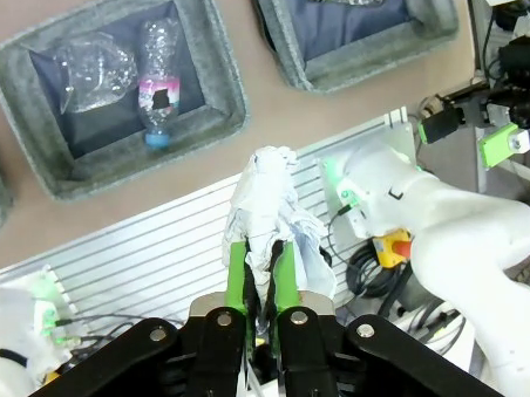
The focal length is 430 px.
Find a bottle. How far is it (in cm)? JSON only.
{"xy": [158, 70], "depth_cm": 52.3}
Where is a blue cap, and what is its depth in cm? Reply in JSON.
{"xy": [156, 141], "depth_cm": 56.6}
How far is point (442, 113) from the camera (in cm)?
36.9
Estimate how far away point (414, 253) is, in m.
0.588
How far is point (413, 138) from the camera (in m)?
0.896
